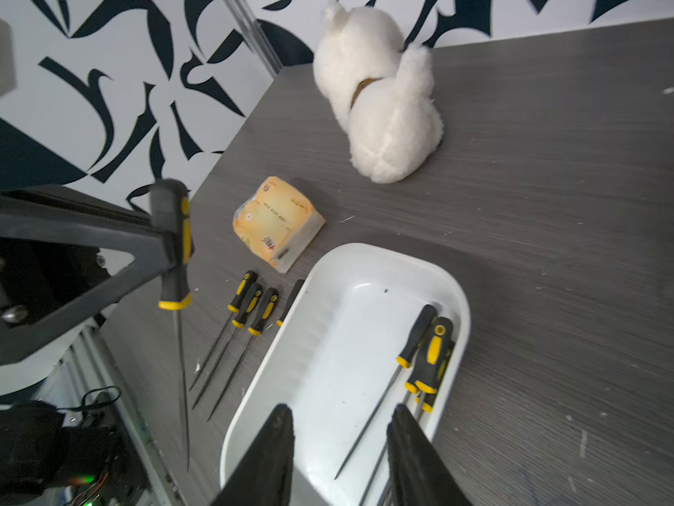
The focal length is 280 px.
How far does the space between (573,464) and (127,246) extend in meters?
0.303

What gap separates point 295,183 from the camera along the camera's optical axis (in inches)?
19.73

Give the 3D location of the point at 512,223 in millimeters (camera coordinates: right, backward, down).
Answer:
(183, -289, -29)

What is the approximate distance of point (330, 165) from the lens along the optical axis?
477 millimetres

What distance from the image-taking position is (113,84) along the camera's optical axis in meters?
0.559

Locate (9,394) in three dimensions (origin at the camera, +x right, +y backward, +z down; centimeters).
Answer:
(-62.2, -55.4, 25.3)

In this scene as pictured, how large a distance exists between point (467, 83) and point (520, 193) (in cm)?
20.7

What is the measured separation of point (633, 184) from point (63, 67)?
0.823 m

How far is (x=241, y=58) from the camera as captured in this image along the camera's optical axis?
0.726 meters

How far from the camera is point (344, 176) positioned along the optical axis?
1.471ft

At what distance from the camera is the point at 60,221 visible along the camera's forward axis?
12.1cm

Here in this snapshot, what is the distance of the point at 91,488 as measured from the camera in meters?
0.372

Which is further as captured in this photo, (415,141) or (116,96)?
(116,96)

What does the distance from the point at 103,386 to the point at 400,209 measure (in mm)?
557

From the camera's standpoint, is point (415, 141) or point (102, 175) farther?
point (102, 175)

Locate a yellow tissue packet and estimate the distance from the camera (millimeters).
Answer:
(277,222), 405 millimeters

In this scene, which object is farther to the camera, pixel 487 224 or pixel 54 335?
pixel 487 224

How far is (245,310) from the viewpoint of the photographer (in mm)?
399
